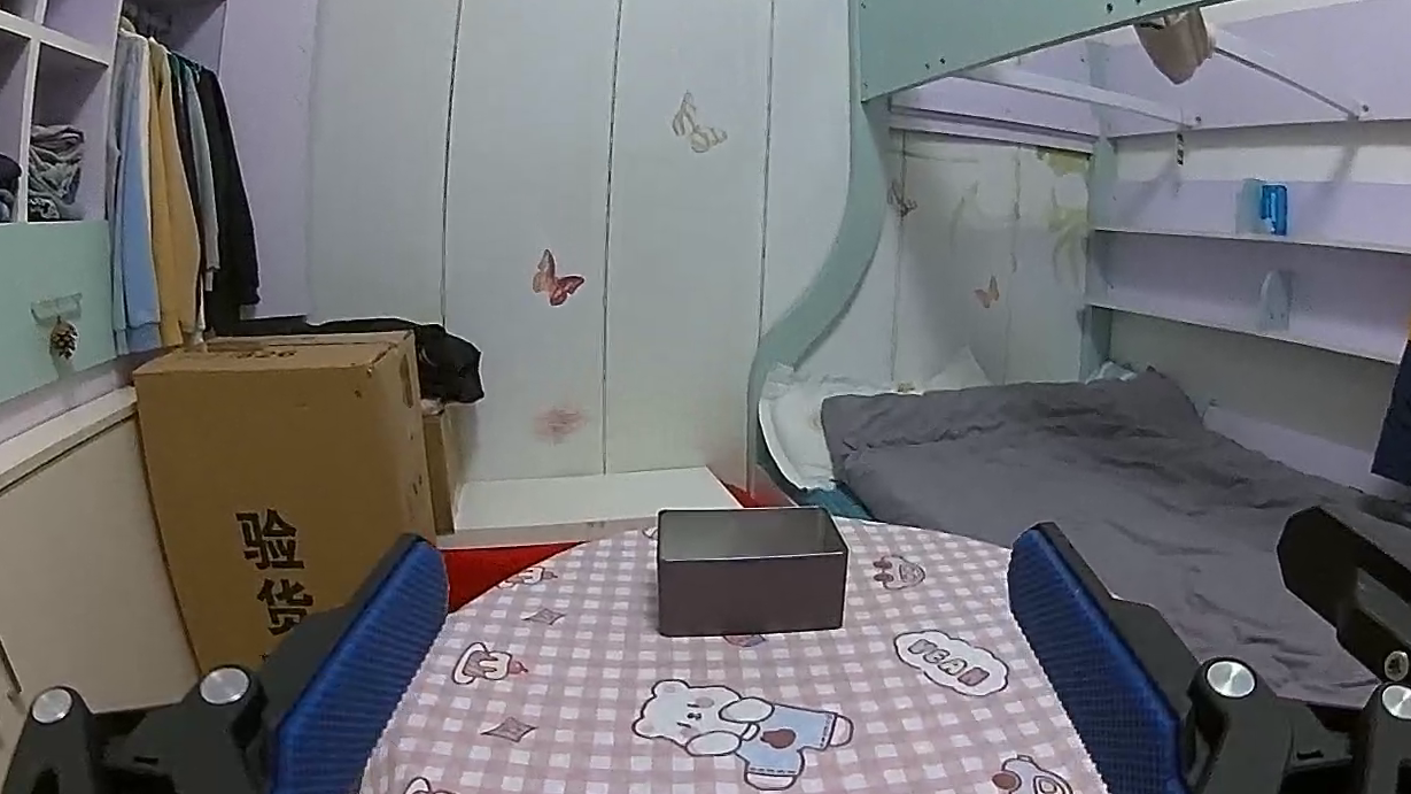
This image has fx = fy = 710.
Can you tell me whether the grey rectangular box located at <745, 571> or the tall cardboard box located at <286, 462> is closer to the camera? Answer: The grey rectangular box
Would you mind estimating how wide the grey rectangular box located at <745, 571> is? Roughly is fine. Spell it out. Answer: One hundred thirty-nine millimetres
